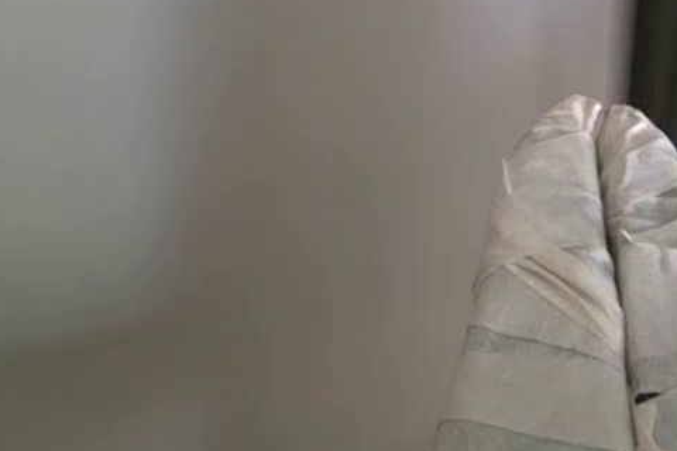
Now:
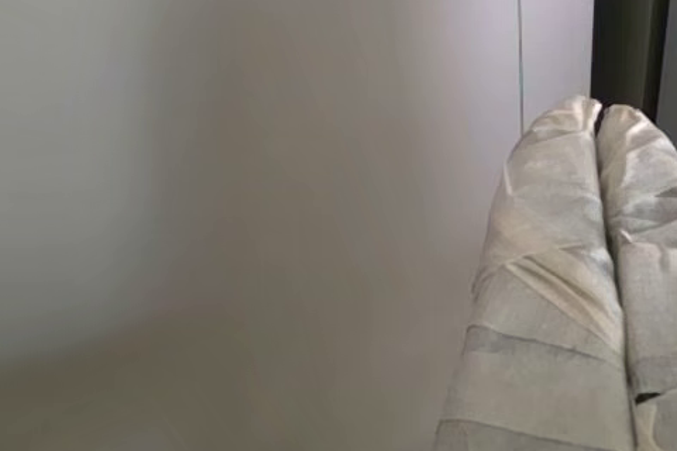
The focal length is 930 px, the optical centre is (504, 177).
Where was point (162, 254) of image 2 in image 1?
[196, 232]
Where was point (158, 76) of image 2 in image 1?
[198, 56]
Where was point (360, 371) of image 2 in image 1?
[383, 356]
